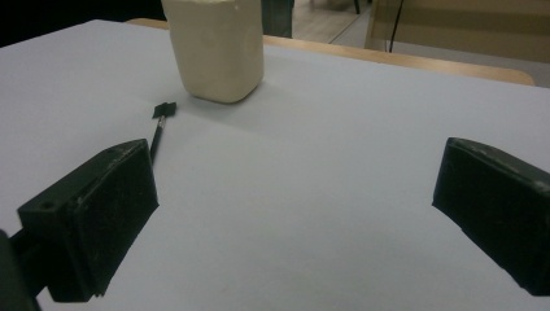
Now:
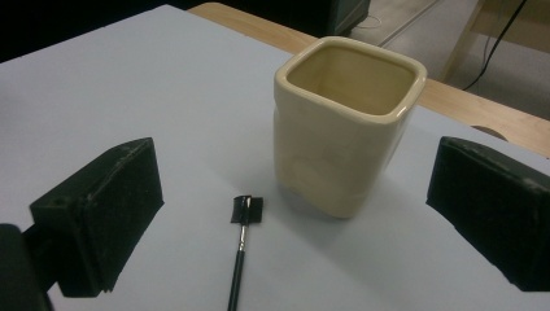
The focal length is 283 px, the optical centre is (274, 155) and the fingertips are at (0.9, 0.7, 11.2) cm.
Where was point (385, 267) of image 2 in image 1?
[265, 121]
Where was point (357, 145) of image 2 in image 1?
[216, 24]
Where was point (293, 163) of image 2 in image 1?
[190, 64]
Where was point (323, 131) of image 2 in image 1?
[195, 22]
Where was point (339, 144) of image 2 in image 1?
[206, 28]
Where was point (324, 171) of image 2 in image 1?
[207, 57]
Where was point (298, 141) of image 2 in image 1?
[185, 40]
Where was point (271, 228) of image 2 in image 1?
[183, 117]
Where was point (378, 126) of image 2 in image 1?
[221, 3]
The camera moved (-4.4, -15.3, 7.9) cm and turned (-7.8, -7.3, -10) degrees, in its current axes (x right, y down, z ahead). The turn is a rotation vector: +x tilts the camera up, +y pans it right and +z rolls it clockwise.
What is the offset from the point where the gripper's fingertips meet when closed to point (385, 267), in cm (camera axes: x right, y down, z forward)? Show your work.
Same point in image 1: (265, 121)
Lens distortion: small
Without the rotation = (265, 121) rotated by (7.8, 7.3, 10) degrees = (311, 83)
Shift in y = 83 - 267 = -184 px
Pixels from centre = 83 - 155 = -72 px
Depth = (focal length * move down - pixels from centre * move ahead) / shift = (283 * (-15.3) - (-72) * 7.9) / (-184) = (-4329.9 - (-568.8)) / (-184) = -3761.1 / (-184) = 20.4 cm
Right of the camera ~ 8.1 cm
Down from the camera ~ 8.2 cm
From the fingertips = (right, down, depth) - fingertips = (8.1, 8.2, 20.4) - (0.9, 0.7, 11.2) = (7.2, 7.5, 9.2) cm
If I closed now, would that point be between the fingertips? no
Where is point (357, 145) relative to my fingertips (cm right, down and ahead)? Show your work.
Same point in image 1: (216, 24)
Lens distortion: small
Without the rotation = (216, 24) rotated by (7.8, 7.3, 10) degrees = (278, -30)
Shift in y = -30 - 145 = -175 px
Pixels from centre = -30 - 155 = -185 px
Depth = (focal length * move down - pixels from centre * move ahead) / shift = (283 * (-15.3) - (-185) * 7.9) / (-175) = (-4329.9 - (-1461.5)) / (-175) = -2868.4 / (-175) = 16.4 cm
Right of the camera = (x - centre x) * depth / focal length = (357 - 274) * 16.4 / 283 = 4.8 cm
Down from the camera = (y - centre y) * depth / focal length = (145 - 155) * 16.4 / 283 = -0.6 cm
From the fingertips = (right, down, depth) - fingertips = (4.8, -0.6, 16.4) - (0.9, 0.7, 11.2) = (3.9, -1.3, 5.2) cm
If I closed now, would that point be between the fingertips? no
